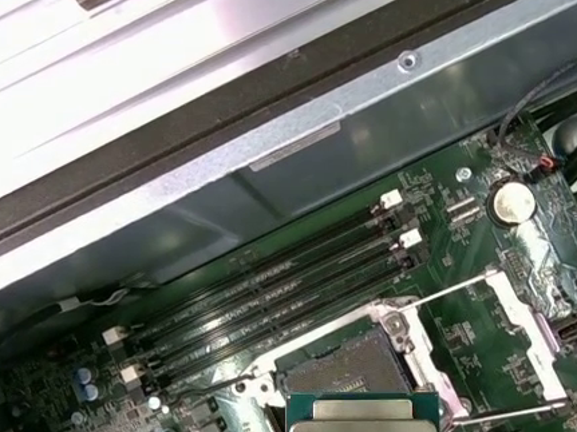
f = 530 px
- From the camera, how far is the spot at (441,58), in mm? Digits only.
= 118
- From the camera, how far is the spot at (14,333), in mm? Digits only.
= 221
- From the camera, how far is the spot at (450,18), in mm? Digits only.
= 119
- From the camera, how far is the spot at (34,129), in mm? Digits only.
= 311
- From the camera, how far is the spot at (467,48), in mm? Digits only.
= 118
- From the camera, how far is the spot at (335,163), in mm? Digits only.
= 197
